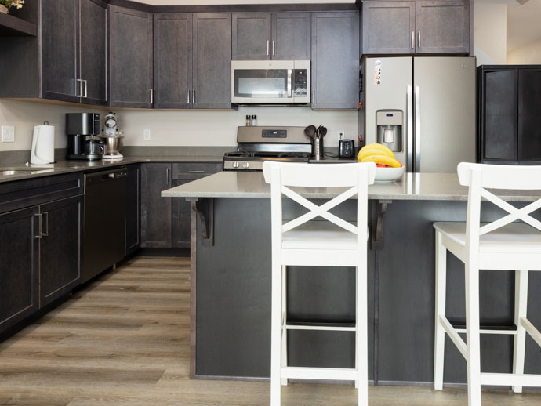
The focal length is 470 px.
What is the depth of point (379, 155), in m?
2.248
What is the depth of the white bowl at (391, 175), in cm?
218.9
